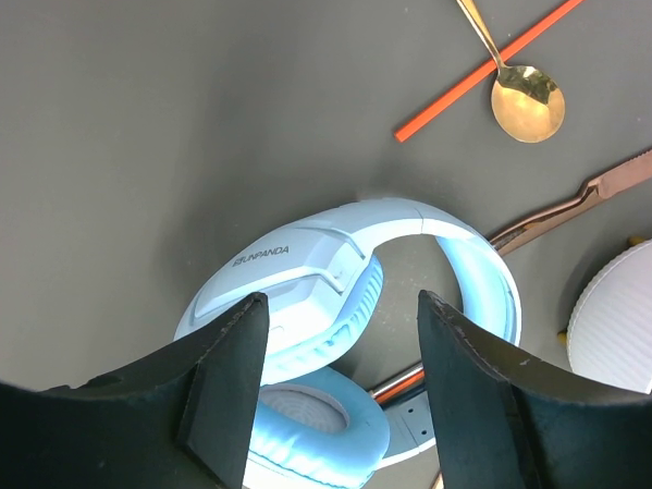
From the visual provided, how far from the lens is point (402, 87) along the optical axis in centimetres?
25.4

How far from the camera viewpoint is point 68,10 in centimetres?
22.4

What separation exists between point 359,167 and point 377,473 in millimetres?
264

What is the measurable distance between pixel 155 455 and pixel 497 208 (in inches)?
10.71

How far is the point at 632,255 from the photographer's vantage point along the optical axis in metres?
0.280

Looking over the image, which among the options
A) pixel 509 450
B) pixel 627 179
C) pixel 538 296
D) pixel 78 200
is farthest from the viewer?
pixel 538 296

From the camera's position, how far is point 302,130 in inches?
10.12

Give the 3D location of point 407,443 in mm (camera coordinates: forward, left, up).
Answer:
(296, -58, -141)

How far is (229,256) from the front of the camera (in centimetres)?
28.1

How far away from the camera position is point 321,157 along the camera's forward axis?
26.4cm

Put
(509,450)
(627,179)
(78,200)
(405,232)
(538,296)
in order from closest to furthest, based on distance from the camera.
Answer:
(509,450), (405,232), (78,200), (627,179), (538,296)

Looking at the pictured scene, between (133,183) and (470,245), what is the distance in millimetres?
203

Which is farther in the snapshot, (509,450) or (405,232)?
(405,232)

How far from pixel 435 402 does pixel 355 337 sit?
94mm

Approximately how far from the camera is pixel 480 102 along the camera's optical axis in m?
0.261

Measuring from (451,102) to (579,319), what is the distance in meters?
0.178

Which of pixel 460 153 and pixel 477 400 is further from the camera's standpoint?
pixel 460 153

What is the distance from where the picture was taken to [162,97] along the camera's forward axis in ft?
0.799

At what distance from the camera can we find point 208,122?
0.251m

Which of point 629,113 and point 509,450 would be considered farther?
point 629,113

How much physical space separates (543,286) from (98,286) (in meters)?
0.314

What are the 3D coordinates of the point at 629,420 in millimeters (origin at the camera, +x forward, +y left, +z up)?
(42, -31, -18)

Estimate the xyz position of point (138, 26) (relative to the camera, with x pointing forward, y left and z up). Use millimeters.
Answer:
(230, 101, 117)
